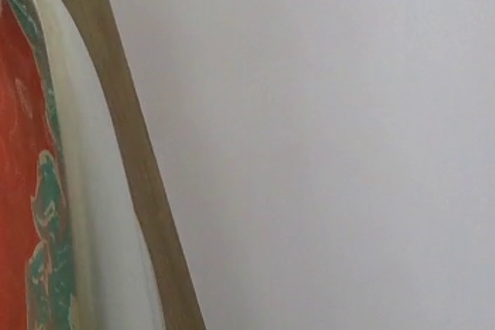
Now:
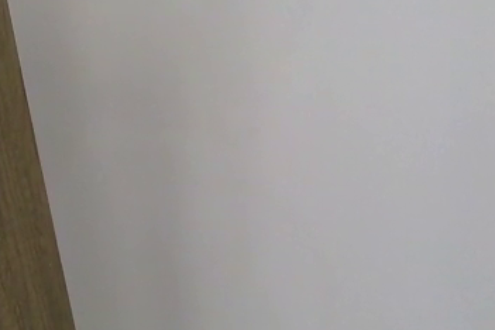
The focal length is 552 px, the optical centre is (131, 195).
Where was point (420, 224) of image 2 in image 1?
[466, 173]
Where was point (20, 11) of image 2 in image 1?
[128, 36]
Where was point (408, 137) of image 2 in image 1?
[445, 102]
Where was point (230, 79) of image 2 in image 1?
[296, 71]
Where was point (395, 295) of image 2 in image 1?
[453, 235]
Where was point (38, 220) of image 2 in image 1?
[156, 198]
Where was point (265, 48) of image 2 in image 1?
[321, 43]
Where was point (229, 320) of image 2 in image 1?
[317, 268]
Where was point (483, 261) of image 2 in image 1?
out of view
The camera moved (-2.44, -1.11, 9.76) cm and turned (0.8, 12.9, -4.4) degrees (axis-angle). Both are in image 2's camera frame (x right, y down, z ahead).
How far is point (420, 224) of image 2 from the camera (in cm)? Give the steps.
In image 1: (466, 173)
Lens distortion: small
Corrected for the turn = (466, 173) rotated by (-0.8, -12.9, 4.4) degrees = (315, 201)
Parallax in x = 315 - 420 = -105 px
Pixels from centre = 315 - 131 = 184 px
Depth = (focal length · move right - pixels from centre · move ahead) / parallax = (552 · (-2.44) - 184 · 9.76) / (-105) = (-1346.88 - 1795.84) / (-105) = -3142.72 / (-105) = 29.9 cm
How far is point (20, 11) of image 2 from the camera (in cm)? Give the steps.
In image 1: (128, 36)
Lens distortion: small
Corrected for the turn = (128, 36) rotated by (-0.8, -12.9, 4.4) degrees = (14, 36)
Parallax in y = 36 - 11 = 25 px
Pixels from centre = 36 - 195 = -159 px
Depth = (focal length · move down - pixels from centre · move ahead) / parallax = (552 · (-1.11) - (-159) · 9.76) / 25 = (-612.72 - (-1551.84)) / 25 = 939.12 / 25 = 37.6 cm
